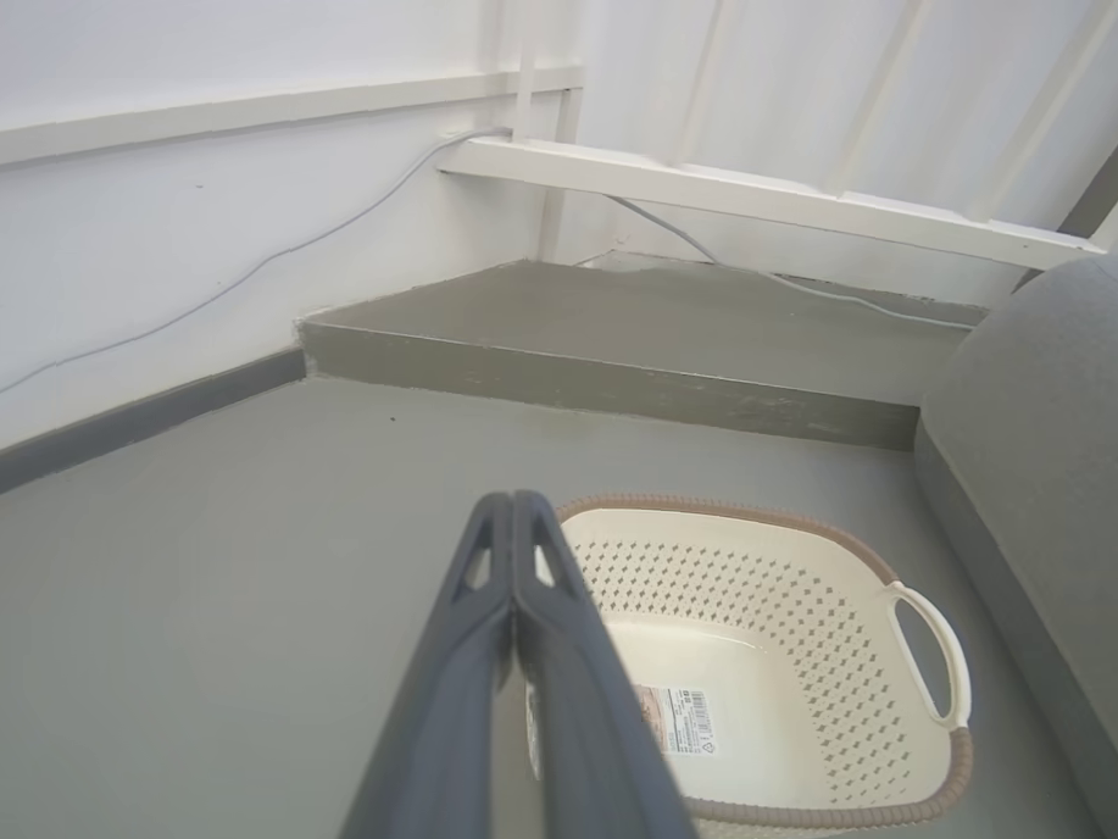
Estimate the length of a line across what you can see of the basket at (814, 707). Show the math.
True size ≈ 25.1 cm
Edge pixels: (724, 505), (868, 827)
Apparent size = √((868 − 724)² + (827 − 505)²) = 353 px
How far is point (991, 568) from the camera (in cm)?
60.1
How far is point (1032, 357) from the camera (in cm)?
57.0
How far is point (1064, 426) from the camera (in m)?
0.522
